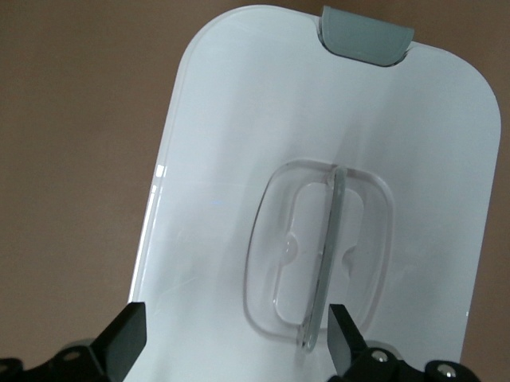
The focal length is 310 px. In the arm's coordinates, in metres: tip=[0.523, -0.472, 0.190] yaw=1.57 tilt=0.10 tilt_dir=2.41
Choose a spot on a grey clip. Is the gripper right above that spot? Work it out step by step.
Grey clip: at (366, 36)
Going straight down, the gripper lands at: (237, 284)
Error right in the picture ≈ 0.096 m
Error up in the picture ≈ 0.176 m
Picture right, in the arm's axes = (cos(yaw), sin(yaw)) = (cos(1.57), sin(1.57)) = (0.001, 1.000)
Picture up, in the arm's axes = (-sin(yaw), cos(yaw)) = (-1.000, 0.001)
Move = error right × picture right + error up × picture up = 0.096 × (0.001, 1.000) + 0.176 × (-1.000, 0.001) = (-0.176, 0.096) m
Target = tip + move = (0.523, -0.472) + (-0.176, 0.096) = (0.347, -0.376) m
Length of the move = √((-0.176)² + 0.096²) = 0.200 m
Lined up (within 0.02 m)? 0.200 ≥ 0.02, so no
